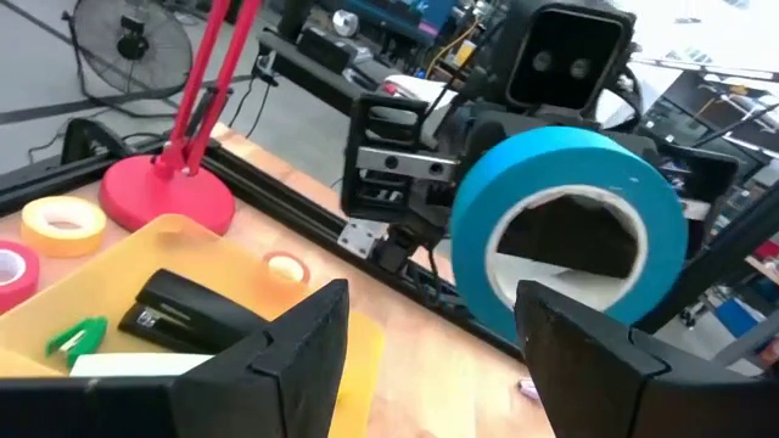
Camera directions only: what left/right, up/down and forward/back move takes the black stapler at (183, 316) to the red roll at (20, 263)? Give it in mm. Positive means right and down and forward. -125, -47, -15
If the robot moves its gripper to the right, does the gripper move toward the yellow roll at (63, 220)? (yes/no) No.
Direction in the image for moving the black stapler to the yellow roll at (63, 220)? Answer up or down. up
